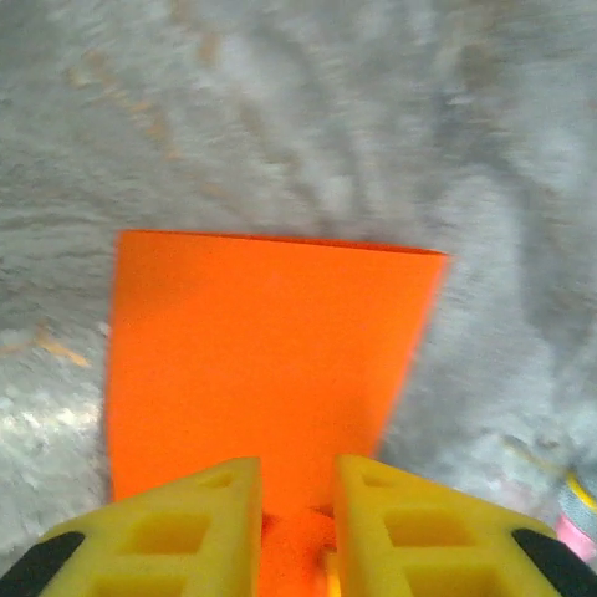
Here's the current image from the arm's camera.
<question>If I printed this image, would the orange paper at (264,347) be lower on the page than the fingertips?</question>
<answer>no</answer>
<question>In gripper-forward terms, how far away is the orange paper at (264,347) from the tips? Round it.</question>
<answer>5 centimeters</answer>
